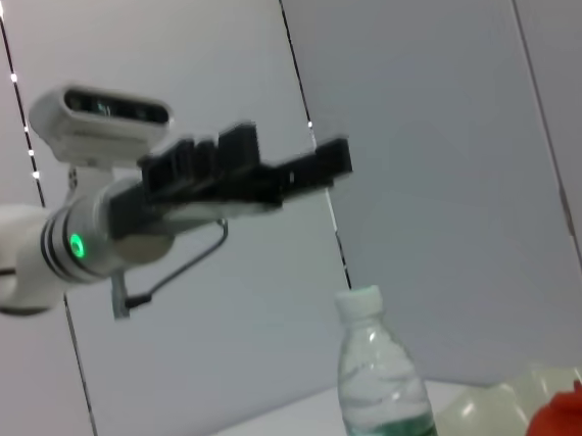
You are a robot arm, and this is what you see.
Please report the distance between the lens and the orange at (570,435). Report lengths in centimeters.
41.8 cm

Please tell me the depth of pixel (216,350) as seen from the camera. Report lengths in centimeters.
88.2 cm

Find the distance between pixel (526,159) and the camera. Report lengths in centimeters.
64.8 cm

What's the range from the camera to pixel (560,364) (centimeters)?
66.5 cm

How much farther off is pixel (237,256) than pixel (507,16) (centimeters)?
27.6 cm

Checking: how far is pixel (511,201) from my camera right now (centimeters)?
67.7 cm

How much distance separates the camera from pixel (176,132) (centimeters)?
89.3 cm

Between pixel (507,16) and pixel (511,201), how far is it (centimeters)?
19.2 cm

